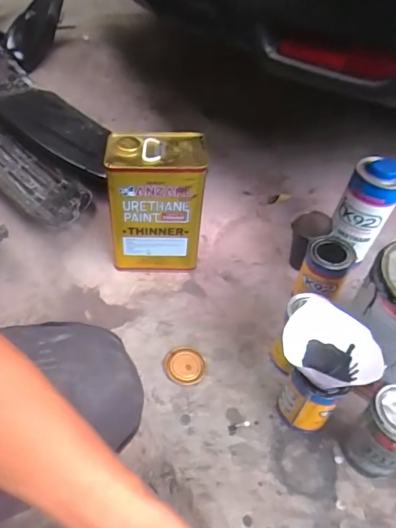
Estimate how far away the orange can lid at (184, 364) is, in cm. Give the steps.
Edges: (163, 366), (205, 366)
True span ≈ 7.0 cm
Span in pixels = 205 - 163 = 42 px
Focal length ≈ 430 px
Distance = focal length × true span / span in pixels = 430 × 7.0 / 42 = 71.7 cm
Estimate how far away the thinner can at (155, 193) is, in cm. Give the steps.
Edges: (156, 132), (156, 270)
True span ≈ 25.9 cm
Span in pixels = 270 - 132 = 138 px
Distance = focal length × true span / span in pixels = 430 × 25.9 / 138 = 80.7 cm
